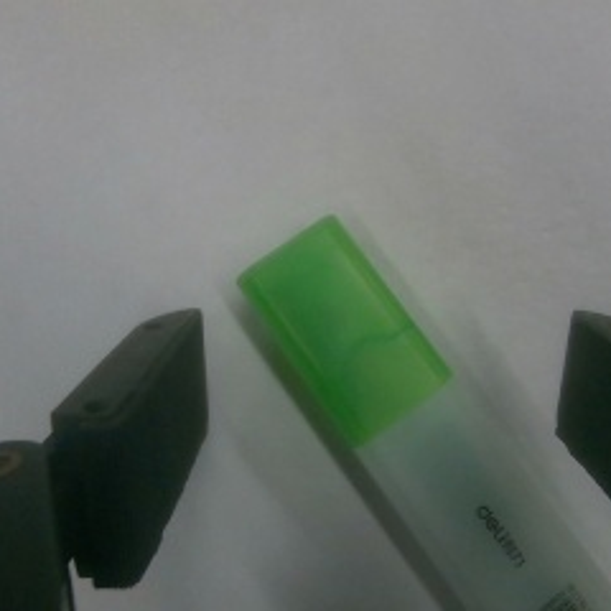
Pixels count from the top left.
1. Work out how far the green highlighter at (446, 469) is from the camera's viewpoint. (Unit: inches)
approx. 4.0 in
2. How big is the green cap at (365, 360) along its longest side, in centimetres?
approx. 3.9 cm
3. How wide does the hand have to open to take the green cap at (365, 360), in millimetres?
approx. 24 mm
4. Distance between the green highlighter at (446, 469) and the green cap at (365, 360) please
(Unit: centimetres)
approx. 2.5 cm
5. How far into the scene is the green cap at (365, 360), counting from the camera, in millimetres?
approx. 104 mm
